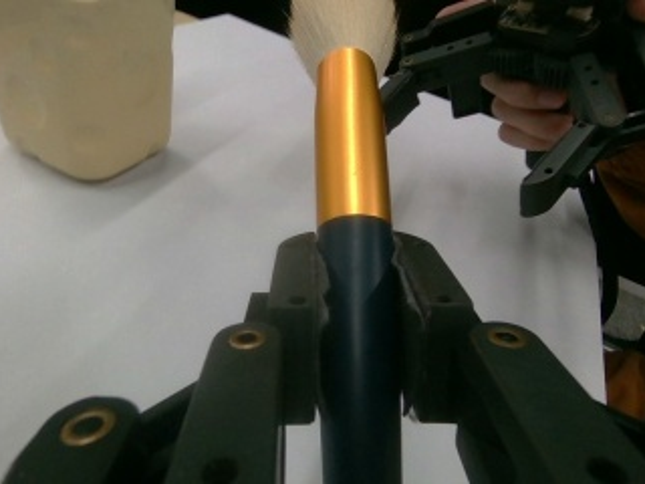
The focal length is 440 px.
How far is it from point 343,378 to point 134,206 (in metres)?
0.223

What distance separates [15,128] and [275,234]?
0.165 m

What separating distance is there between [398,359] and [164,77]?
25.1 centimetres

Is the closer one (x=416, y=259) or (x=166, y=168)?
(x=416, y=259)

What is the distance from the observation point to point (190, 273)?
0.232 m

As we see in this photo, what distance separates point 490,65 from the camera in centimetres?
23.2

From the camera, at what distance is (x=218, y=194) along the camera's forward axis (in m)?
0.289

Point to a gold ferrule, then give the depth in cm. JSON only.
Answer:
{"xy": [351, 142], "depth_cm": 9.1}

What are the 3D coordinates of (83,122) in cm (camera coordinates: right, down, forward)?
(-13.0, -6.5, 23.2)

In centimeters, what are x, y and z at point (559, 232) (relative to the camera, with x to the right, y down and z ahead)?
(19.3, -0.7, 35.9)

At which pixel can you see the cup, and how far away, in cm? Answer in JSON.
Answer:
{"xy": [79, 81], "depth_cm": 21.8}

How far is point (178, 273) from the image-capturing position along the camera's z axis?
229 millimetres

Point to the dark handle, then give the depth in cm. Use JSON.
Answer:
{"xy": [359, 303], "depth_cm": 7.7}

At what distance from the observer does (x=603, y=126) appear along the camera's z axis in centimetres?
17.8

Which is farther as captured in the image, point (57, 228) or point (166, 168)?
point (166, 168)

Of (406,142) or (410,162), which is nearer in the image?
(410,162)

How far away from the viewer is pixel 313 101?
1.444 feet

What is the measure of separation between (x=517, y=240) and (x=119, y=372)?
0.937ft

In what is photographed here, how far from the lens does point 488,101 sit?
0.264m

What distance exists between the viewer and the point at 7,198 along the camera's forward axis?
238 millimetres
